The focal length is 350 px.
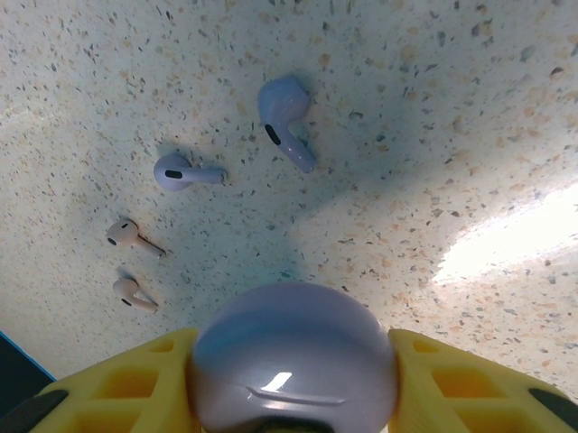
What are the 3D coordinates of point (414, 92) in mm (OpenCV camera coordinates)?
(36, -37, 102)

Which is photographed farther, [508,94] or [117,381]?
[508,94]

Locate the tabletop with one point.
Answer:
(470, 99)

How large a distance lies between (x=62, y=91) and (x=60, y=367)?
439 millimetres

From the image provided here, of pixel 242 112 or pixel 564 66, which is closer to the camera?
pixel 564 66

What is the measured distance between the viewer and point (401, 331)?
8.8 cm

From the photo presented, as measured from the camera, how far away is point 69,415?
0.06 m

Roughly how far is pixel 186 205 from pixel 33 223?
0.538ft

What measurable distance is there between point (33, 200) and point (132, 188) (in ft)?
0.36

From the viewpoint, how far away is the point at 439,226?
0.396ft

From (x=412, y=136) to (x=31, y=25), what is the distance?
168mm

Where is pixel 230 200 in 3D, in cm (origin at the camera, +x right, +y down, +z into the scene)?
(-2.6, -0.9, 15.7)

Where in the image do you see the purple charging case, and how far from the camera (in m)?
[293,348], 0.067 m

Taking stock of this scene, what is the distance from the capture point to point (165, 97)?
14.2 cm

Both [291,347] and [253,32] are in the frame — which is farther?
[253,32]

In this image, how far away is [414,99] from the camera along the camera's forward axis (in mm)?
103

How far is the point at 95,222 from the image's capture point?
22.0 centimetres

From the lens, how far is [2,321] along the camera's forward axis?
46.3 cm

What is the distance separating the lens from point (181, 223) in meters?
0.18
